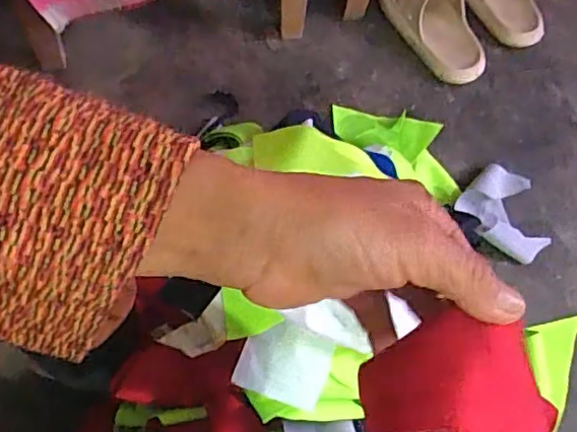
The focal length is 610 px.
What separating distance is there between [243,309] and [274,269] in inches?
10.19

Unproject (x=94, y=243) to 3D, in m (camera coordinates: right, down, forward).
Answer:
(-0.074, 0.011, 0.231)

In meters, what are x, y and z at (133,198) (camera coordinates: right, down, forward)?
(-0.058, -0.007, 0.228)

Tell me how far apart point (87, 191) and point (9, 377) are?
0.53 m

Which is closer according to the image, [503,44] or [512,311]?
[512,311]

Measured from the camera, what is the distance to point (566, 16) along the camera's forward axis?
0.99 m

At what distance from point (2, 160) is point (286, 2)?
0.79 metres

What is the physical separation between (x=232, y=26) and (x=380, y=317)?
2.348 ft

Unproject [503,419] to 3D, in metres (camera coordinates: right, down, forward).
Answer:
(0.082, 0.078, 0.241)

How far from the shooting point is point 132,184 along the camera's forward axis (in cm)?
22.7

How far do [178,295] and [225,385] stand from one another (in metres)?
0.10

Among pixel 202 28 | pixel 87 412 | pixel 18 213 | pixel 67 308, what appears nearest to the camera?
pixel 18 213

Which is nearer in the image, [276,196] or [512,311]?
[276,196]

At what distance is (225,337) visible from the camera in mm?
514

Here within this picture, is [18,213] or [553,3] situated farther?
[553,3]

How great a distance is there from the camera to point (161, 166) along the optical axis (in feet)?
0.75

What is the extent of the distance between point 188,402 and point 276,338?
0.15 meters

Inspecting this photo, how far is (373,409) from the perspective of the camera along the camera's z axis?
0.859 feet

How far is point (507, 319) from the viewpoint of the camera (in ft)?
0.83

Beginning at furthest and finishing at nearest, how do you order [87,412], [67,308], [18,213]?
1. [87,412]
2. [67,308]
3. [18,213]

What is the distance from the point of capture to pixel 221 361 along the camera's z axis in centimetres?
55.0

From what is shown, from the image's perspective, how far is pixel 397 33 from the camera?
910 millimetres

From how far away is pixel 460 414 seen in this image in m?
0.24
